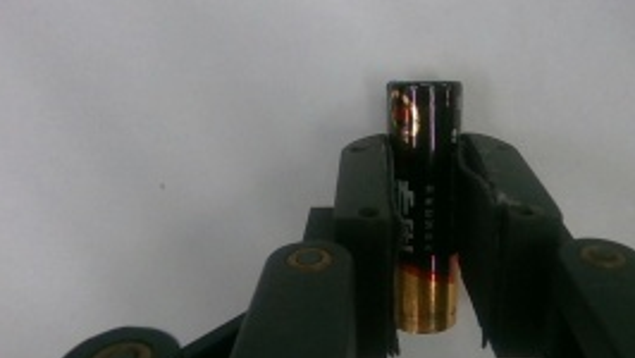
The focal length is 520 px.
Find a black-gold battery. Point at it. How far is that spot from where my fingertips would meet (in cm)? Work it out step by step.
Where the fingertips would meet: at (427, 221), depth: about 11.2 cm
Black-gold battery: at (423, 101), depth: about 8.2 cm
Ahead = object depth - fingertip depth = 8.2 - 11.2 = -3.0 cm
Right of the fingertips: about -0.3 cm
Down from the fingertips: about -2.1 cm
Total distance = sqrt(ahead^2 + right^2 + down^2) = sqrt((-3.0)^2 + (-0.3)^2 + (-2.1)^2) = 3.7 cm
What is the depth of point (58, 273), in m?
0.12
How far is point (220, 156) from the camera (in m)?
0.11
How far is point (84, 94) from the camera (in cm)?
11.0
